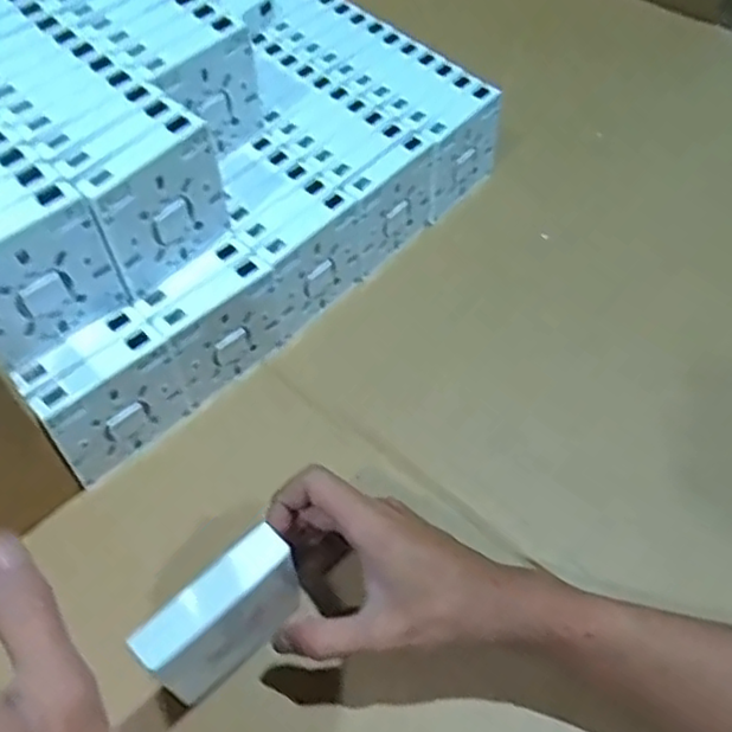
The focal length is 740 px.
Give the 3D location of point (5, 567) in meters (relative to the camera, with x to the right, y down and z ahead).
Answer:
(-0.124, 0.069, 0.252)

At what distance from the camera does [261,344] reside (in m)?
0.539

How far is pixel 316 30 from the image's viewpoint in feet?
2.138

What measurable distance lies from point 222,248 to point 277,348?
9.2cm

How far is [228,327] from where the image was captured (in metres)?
0.496

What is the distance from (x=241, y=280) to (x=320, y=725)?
0.270m

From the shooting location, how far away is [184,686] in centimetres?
41.0

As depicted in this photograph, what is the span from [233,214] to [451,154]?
7.49 inches

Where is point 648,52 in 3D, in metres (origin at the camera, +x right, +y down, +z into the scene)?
(0.343, -0.380, 0.894)

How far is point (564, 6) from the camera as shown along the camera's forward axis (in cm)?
90.3

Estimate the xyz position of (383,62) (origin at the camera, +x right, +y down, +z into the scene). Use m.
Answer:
(0.014, -0.256, 0.622)

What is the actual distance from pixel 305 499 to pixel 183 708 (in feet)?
0.435

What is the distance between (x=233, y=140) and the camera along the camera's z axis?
1.812 feet

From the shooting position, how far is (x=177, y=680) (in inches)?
16.12

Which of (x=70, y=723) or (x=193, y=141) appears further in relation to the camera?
(x=193, y=141)

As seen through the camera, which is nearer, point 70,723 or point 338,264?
point 70,723

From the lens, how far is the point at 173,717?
1.322ft

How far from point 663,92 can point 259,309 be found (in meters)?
0.723

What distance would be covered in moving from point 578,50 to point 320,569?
0.805 meters

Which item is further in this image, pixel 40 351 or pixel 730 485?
pixel 730 485

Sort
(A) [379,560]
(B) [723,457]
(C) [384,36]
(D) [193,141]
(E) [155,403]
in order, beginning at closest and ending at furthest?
(A) [379,560] < (D) [193,141] < (E) [155,403] < (B) [723,457] < (C) [384,36]

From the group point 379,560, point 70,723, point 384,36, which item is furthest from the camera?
point 384,36

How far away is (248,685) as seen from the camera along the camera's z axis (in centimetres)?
41.4
